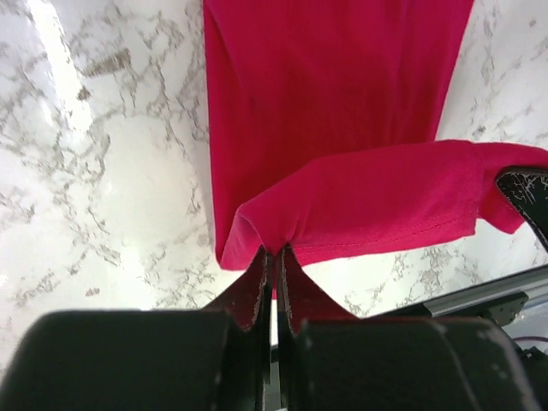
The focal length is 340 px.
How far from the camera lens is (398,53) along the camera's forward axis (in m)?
0.214

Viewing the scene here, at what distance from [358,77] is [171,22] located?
0.377 ft

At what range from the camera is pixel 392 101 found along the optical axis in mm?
229

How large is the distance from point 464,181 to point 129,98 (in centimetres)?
18.5

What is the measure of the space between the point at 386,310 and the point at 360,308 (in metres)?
0.043

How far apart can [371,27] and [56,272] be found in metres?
0.262

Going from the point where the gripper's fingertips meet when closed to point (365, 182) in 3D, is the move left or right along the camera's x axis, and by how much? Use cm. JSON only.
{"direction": "right", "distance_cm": 4.1}

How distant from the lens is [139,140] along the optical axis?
0.200 meters

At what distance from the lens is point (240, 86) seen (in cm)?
19.5

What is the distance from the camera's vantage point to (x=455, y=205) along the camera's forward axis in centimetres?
17.6

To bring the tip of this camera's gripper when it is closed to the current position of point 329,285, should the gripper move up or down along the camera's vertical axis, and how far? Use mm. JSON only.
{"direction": "down", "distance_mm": 61}

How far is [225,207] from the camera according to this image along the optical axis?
0.233 meters

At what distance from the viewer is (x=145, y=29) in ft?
0.555

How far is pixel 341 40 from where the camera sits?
0.198 m

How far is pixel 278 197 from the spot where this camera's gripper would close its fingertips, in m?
0.024

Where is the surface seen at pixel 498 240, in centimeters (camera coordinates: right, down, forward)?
(26.1, 4.0, 39.4)

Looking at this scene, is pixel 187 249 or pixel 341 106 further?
pixel 187 249

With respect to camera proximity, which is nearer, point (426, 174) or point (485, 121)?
point (426, 174)

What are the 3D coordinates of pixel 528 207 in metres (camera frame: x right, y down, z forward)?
(0.129, 0.000, 0.171)

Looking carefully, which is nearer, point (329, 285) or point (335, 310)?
point (335, 310)

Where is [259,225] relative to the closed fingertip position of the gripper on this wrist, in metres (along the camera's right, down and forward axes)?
(-0.006, -0.011, -0.013)

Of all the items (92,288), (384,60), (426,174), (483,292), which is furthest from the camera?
(483,292)

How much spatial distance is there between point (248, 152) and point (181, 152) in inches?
1.66

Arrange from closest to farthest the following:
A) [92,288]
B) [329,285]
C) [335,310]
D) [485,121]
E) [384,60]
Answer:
[335,310]
[384,60]
[92,288]
[485,121]
[329,285]

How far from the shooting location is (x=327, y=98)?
21.6cm

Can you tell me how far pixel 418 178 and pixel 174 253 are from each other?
0.593 feet

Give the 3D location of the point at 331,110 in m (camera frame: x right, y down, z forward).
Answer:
(0.035, -0.064, 0.221)
